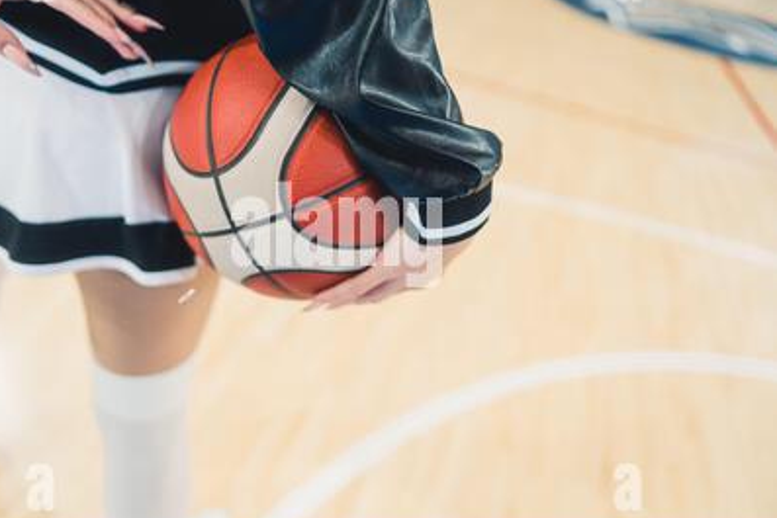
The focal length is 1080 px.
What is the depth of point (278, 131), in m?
0.984
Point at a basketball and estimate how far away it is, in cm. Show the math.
Location: (269, 180)
Endpoints: (194, 75), (339, 282)
Size in the image = sqrt((339 - 194)^2 + (282 - 75)^2) = 253 px
Physical size: about 23.6 cm
Depth = focal length * physical size / size in the image = 1080 * 23.6 / 253 = 100.7 cm
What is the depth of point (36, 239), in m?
1.066
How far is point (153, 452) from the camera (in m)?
1.294
